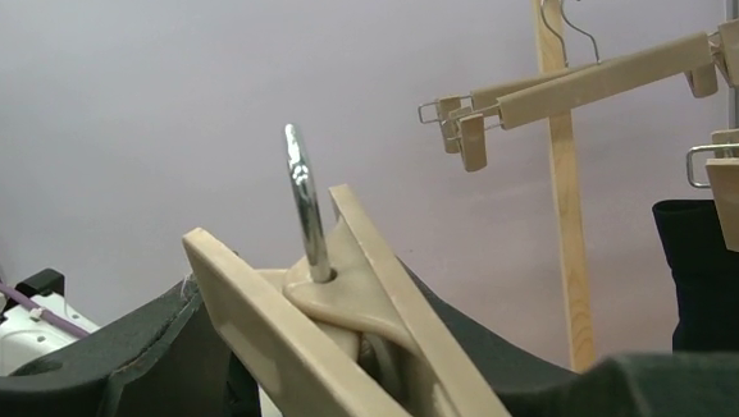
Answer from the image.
1. Estimate the distance that separates point (661, 303) and point (229, 110). Report lengths in mm. Number only.
663
2. Does point (441, 196) fall at a range of less than 450 millimetres from the camera?
no
3. Say the depth of point (259, 316). Report lengths in mm. Number only.
84
4. What depth does the camera see point (287, 215) at? Report lengths in mm. Number only.
727
5. Estimate the camera's range to point (661, 303). Report lengths in mm. Number only.
821
6. hey which is further back, point (105, 398) or point (229, 110)
point (229, 110)
7. From this vantage point, how far off is point (619, 154)? Report lengths in mm. Number only.
751
